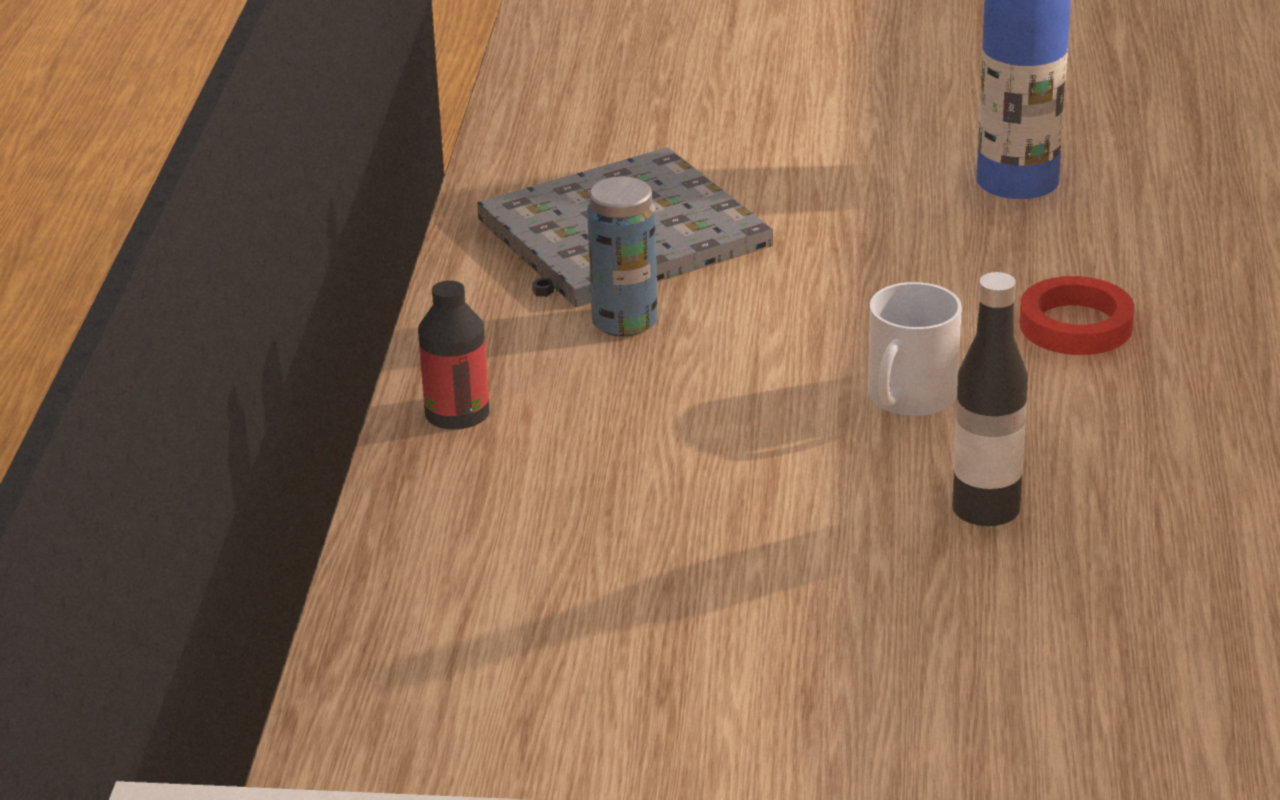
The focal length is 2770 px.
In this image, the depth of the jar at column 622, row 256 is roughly 2.65 meters.
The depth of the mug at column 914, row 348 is 2.54 meters.
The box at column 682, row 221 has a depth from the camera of 2.85 meters.
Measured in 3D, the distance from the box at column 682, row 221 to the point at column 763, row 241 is 0.09 meters.
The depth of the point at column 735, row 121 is 3.09 meters.
